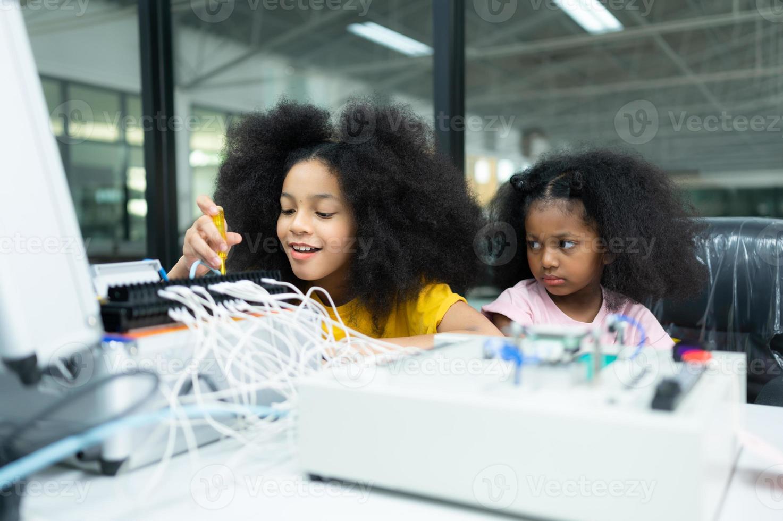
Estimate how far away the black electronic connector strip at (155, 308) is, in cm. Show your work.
Edges: (100, 309), (291, 290)
Physical size ≈ 20.1 cm
Apparent size = √((291 − 100)² + (309 − 290)²) = 192 px
Focal length ≈ 580 px
Distance = focal length × physical size / apparent size = 580 × 20.1 / 192 = 60.7 cm
